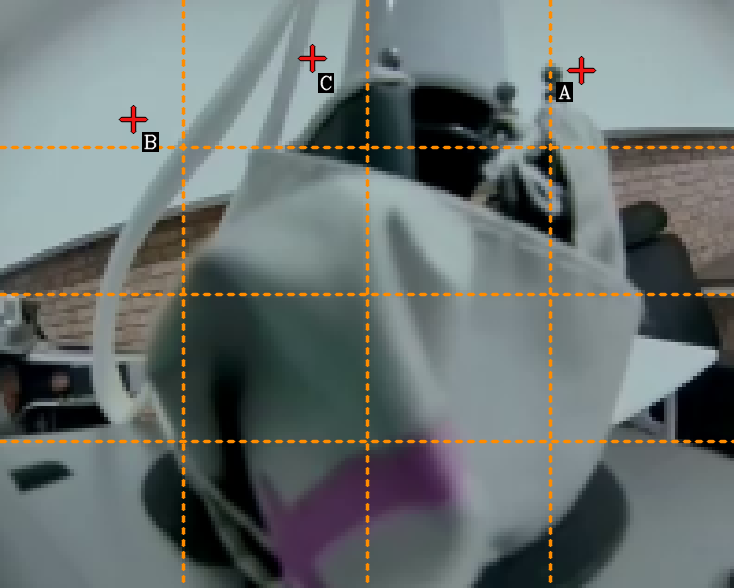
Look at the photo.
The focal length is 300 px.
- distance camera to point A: 0.82 m
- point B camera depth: 0.85 m
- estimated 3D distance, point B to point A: 1.79 m
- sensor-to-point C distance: 0.86 m
